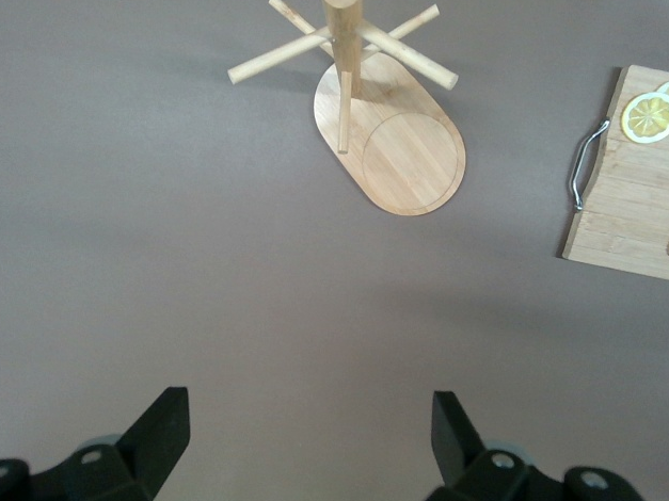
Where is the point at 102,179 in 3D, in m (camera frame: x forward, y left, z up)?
(0.557, 0.312, 0.096)

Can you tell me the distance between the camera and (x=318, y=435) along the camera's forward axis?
612 mm

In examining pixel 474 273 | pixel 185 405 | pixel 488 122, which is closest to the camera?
pixel 185 405

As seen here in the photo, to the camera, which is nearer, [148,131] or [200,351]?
[148,131]

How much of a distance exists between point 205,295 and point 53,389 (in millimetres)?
286

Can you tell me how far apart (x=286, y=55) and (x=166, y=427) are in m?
0.250

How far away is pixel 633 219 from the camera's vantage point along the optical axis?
51.8 cm

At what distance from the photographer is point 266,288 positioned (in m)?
0.574

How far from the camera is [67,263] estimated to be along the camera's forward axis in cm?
58.1

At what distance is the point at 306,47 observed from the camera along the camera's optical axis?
293 mm

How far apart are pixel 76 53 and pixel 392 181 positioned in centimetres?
43.6

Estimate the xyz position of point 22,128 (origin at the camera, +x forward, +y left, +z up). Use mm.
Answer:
(550, 414, 162)

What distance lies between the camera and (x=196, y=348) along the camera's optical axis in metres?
0.595

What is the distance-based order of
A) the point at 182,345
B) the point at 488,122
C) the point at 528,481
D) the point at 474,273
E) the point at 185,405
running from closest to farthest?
the point at 528,481
the point at 185,405
the point at 488,122
the point at 474,273
the point at 182,345

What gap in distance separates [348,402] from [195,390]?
226 mm

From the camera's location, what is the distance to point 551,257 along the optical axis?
54.7 centimetres

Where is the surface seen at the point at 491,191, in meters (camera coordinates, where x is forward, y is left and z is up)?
(0.536, -0.204, 0.077)

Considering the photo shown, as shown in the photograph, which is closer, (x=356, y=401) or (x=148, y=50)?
(x=148, y=50)

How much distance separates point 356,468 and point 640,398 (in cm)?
42.1

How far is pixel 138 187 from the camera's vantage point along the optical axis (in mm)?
557

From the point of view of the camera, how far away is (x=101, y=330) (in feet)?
1.960

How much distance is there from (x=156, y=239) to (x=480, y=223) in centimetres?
43.9
